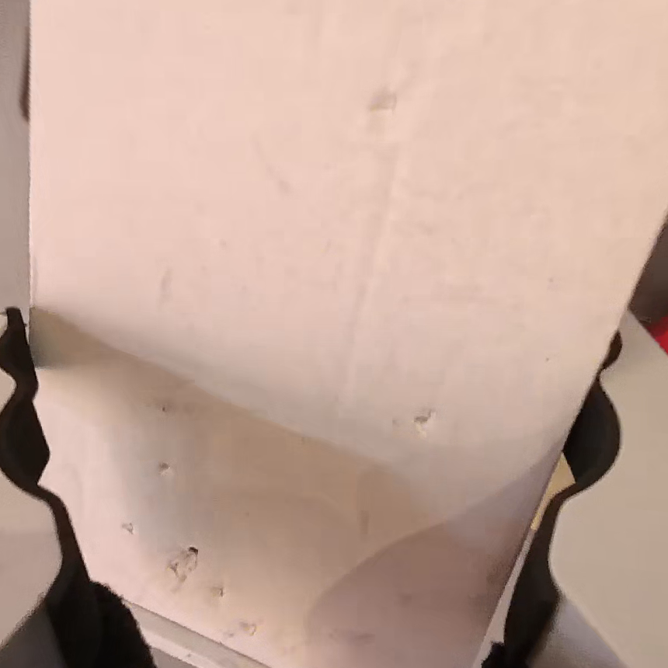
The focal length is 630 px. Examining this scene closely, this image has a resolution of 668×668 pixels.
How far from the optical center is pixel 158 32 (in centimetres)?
9.9

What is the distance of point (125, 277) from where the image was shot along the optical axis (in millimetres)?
115

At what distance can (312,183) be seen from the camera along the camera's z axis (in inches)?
3.94

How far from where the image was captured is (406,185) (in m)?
0.096

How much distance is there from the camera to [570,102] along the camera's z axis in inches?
3.43

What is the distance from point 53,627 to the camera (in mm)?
66

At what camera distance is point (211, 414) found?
119 mm

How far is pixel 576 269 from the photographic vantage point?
94 millimetres
